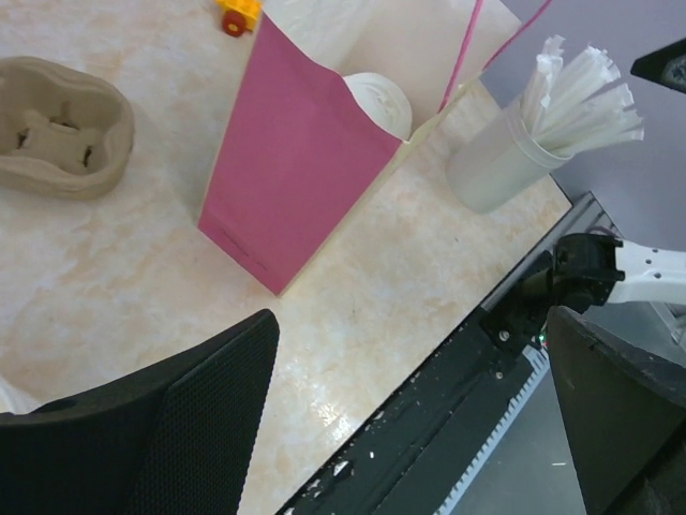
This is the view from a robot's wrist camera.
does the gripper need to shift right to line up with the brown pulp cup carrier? nope
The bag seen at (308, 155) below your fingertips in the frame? Nope.
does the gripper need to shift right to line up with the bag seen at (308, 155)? nope
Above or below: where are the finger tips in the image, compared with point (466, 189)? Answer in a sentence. In the image, the finger tips are below point (466, 189).
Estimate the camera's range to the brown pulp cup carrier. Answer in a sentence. That's 38.7 centimeters.
